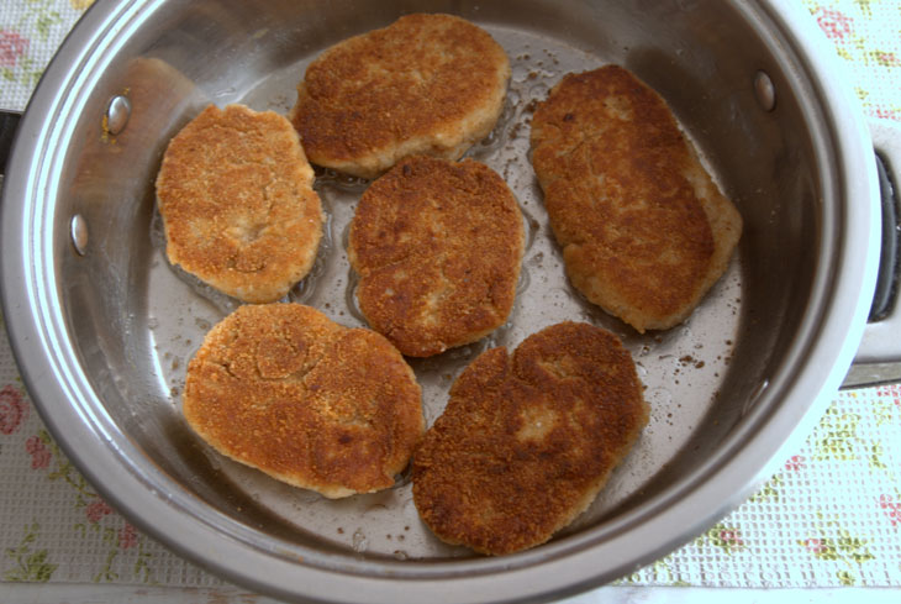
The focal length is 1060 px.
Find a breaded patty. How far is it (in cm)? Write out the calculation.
Pixel: (630, 199)
Opposite edges: (573, 75), (684, 318)
Apparent span = √((684 - 573)² + (318 - 75)²) = 267 px
Physical span ≈ 9.5 cm
Distance = focal length · physical span / apparent span = 1060 · 9.5 / 267 = 37.7 cm
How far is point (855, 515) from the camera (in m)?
0.361
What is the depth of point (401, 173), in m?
0.388
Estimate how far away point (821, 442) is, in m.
0.369
